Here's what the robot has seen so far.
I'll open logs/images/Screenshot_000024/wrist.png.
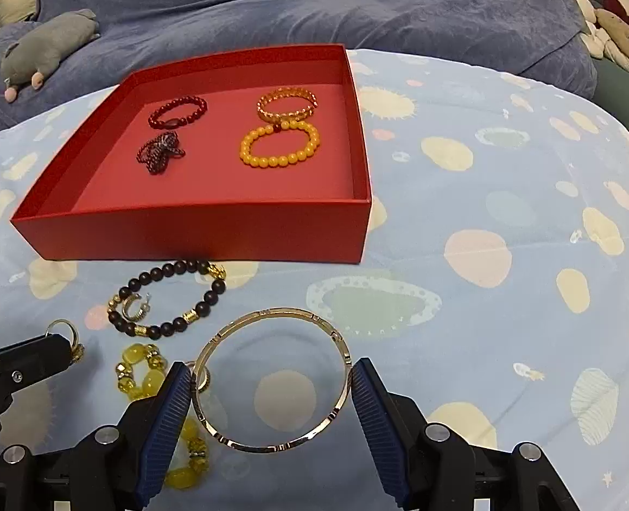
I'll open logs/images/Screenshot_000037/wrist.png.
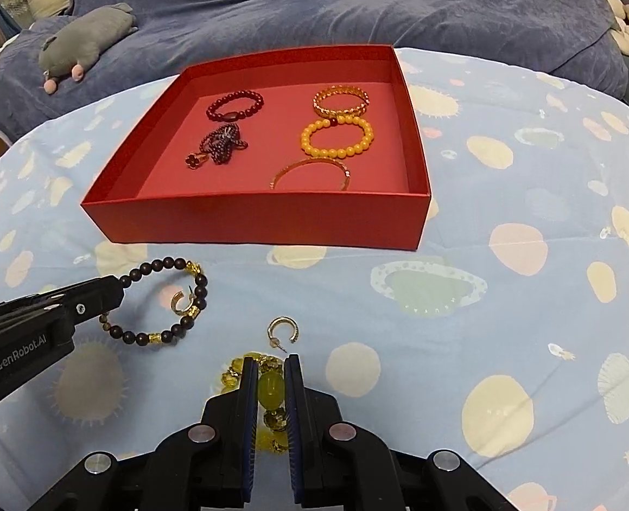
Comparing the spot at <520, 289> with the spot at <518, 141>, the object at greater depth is the spot at <518, 141>.
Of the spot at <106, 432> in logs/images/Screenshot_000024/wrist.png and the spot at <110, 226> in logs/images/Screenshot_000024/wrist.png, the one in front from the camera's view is the spot at <106, 432> in logs/images/Screenshot_000024/wrist.png.
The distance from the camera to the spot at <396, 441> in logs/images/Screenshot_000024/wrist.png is 2.9 inches.
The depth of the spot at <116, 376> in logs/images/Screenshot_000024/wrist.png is 6.1 inches.
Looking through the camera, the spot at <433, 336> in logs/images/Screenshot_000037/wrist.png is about 7.1 inches away.
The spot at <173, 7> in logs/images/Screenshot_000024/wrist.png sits 35.7 inches from the camera.
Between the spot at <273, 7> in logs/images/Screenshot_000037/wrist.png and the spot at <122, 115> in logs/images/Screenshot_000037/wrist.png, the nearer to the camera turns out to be the spot at <122, 115> in logs/images/Screenshot_000037/wrist.png.
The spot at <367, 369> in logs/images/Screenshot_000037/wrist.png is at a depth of 6.8 inches.
